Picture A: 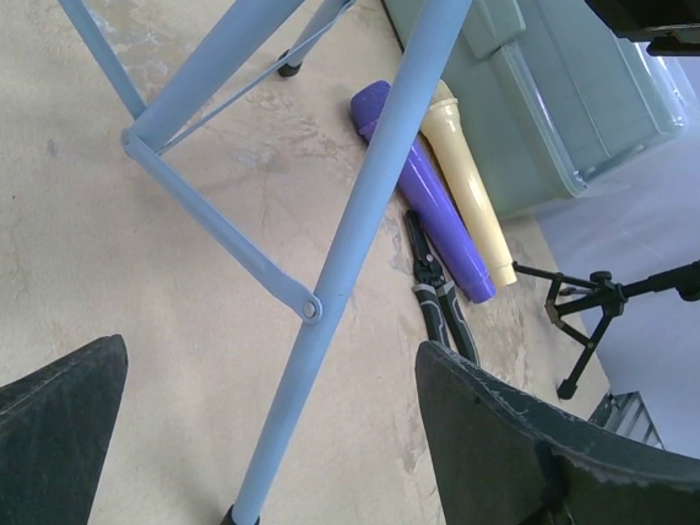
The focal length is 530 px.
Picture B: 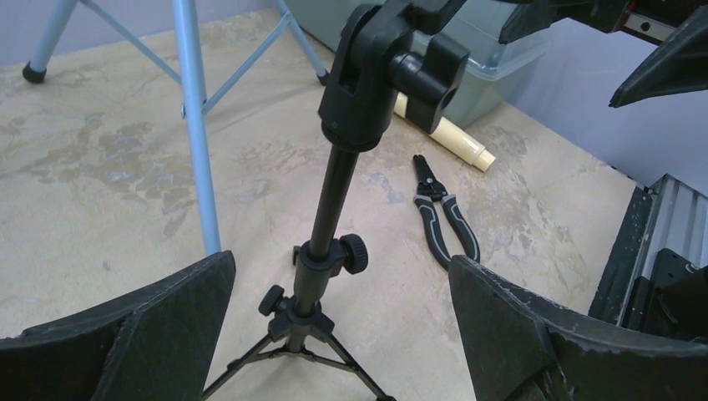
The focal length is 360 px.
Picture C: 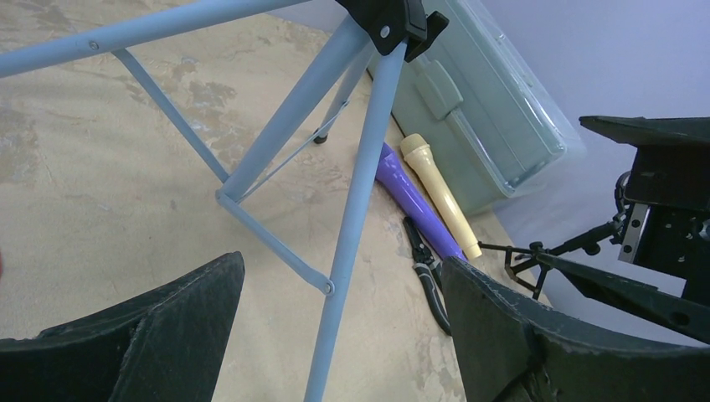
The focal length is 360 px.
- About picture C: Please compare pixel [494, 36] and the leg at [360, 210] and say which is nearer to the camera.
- The leg at [360, 210]
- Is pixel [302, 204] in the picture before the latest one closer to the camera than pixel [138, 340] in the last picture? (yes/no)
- No
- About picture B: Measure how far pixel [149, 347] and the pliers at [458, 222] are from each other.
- 37.8 centimeters
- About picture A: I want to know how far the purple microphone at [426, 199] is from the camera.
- 50.8 centimeters
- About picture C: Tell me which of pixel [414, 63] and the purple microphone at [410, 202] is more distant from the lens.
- Pixel [414, 63]
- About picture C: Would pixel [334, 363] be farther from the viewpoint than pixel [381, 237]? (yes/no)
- No
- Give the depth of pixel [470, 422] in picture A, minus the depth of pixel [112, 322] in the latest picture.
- 2.8 centimeters
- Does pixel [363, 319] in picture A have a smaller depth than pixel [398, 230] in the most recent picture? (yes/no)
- Yes
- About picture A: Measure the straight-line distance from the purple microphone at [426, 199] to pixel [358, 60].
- 17.2 centimeters
